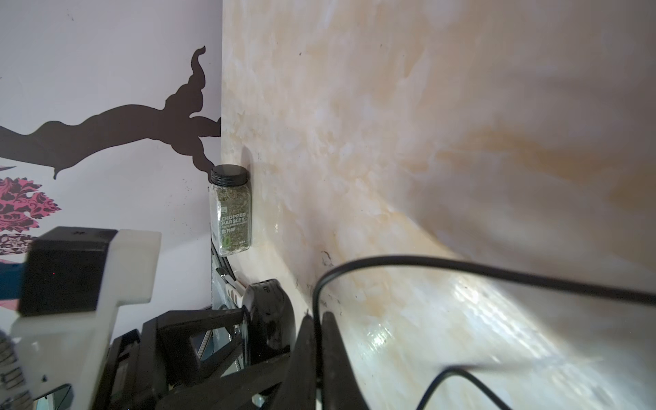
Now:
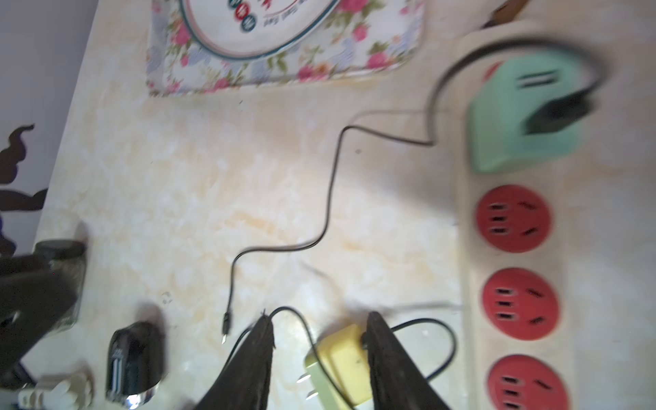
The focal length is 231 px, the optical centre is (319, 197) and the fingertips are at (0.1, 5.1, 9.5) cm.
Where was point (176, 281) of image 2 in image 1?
[338, 241]
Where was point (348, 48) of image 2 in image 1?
out of view
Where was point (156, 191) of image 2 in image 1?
[308, 102]
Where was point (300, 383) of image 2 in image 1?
out of view
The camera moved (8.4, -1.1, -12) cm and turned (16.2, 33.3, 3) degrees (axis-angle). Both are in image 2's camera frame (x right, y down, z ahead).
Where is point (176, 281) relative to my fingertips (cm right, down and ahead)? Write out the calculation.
In image 1: (338, 241)
Lens distortion: small, but non-square pixels can throw off triangulation
Depth ≈ 25.5 cm
Right of the camera ≈ -15.8 cm
Down from the camera ≈ 8.6 cm
From the fingertips = (right, down, depth) - fingertips = (-15.8, 8.6, 25.5) - (0.1, 5.1, 9.5) = (-15.9, 3.5, 16.0) cm
Is that point where the fingertips would close? no
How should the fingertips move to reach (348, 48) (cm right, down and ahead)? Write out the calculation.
In image 1: out of view, so can't triangulate
Depth ≈ 20.2 cm
Right of the camera ≈ 2.6 cm
Down from the camera ≈ -12.2 cm
From the fingertips = (right, down, depth) - fingertips = (2.6, -12.2, 20.2) - (0.1, 5.1, 9.5) = (2.5, -17.3, 10.7) cm
Is that point where the fingertips would close? no
